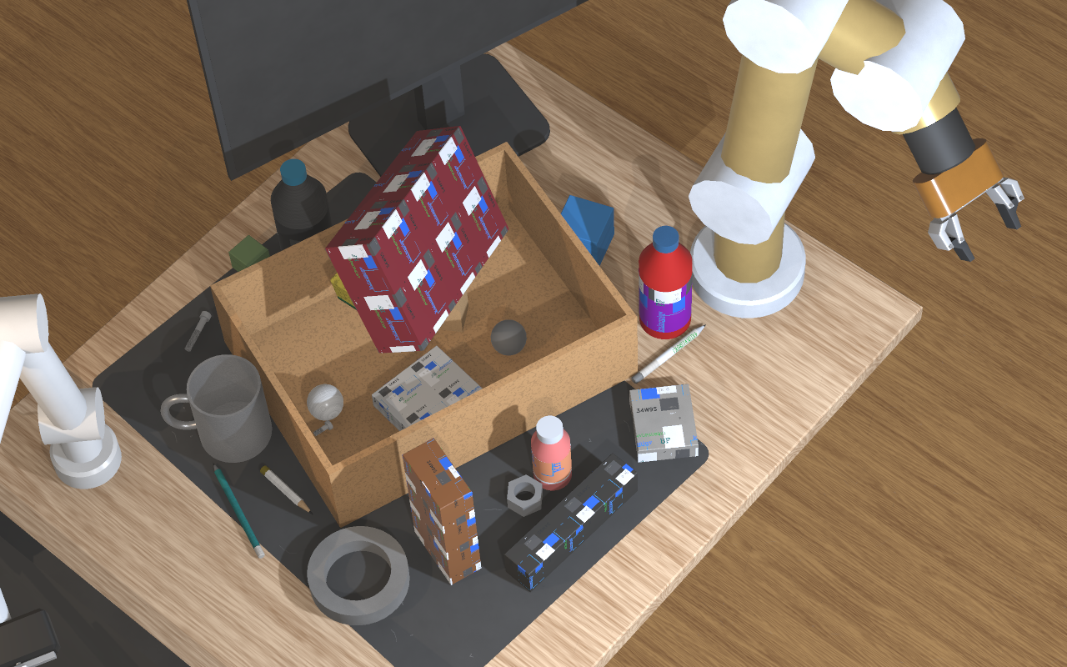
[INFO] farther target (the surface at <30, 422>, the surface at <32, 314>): the surface at <30, 422>
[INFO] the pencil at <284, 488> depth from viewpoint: 2.9 m
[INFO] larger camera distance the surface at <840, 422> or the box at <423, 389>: the surface at <840, 422>
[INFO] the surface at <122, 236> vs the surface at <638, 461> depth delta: 1.3 m
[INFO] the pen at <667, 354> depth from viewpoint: 2.9 m
